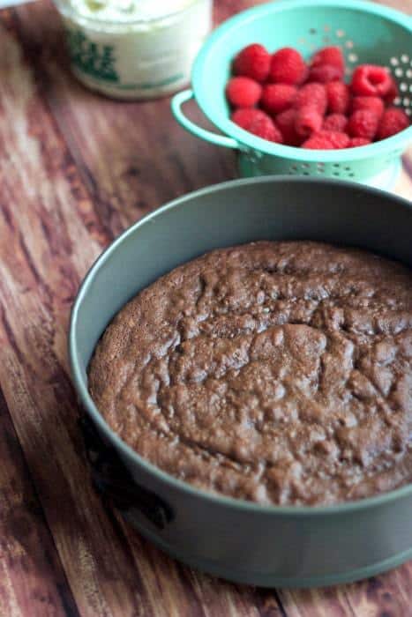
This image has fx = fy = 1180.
For the red raspberry located at <258, 124> and the spot at pixel <300, 386>, which is farther from the camera? In terms of distance to the camera, between the red raspberry located at <258, 124> and the spot at pixel <300, 386> the larger belongs to the red raspberry located at <258, 124>.
camera to the colander handle distance pls The colander handle appears at a camera distance of 54 cm.
Less than 110 cm from the camera: is that where the spot at pixel <385, 83> is? Write 1 for yes and 0 for no. 1
Camera distance of the spot at pixel <46, 442>? The range from the camera to the spot at pixel <46, 442> is 50 cm.
